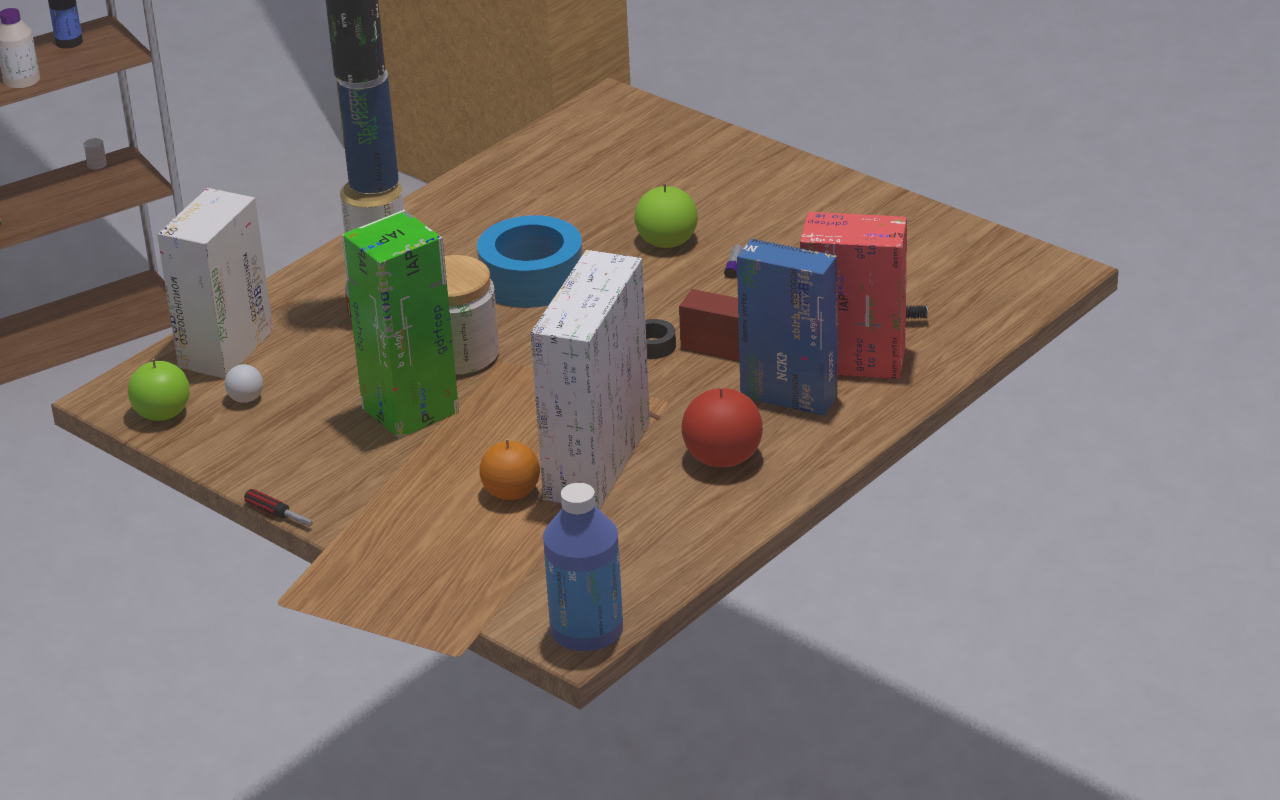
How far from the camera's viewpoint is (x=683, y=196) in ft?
10.402

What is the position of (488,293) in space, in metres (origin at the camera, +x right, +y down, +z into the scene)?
(-0.158, -0.111, 2.976)

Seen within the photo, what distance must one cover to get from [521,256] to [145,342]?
5.300ft

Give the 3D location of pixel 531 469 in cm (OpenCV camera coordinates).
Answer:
(-10.6, 6.8, 279.4)

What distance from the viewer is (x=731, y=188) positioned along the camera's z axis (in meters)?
3.299

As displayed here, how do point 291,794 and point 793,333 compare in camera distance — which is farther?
point 291,794

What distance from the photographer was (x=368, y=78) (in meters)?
2.923

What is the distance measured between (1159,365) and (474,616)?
206.0 centimetres

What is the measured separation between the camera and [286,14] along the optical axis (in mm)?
5595

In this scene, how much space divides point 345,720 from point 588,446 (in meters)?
1.215

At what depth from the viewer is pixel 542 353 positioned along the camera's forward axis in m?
2.713

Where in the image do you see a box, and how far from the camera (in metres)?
[709,324], 2.993 metres

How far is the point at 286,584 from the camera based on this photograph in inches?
161.66

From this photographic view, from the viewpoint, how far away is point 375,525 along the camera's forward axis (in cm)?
279.4

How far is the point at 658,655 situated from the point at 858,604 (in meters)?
0.298

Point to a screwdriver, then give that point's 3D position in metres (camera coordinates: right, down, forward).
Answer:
(273, 506), at (-0.360, 0.105, 2.805)

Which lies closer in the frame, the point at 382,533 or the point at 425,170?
the point at 382,533

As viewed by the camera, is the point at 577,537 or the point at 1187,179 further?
the point at 1187,179

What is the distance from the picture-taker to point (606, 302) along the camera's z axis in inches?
107.91
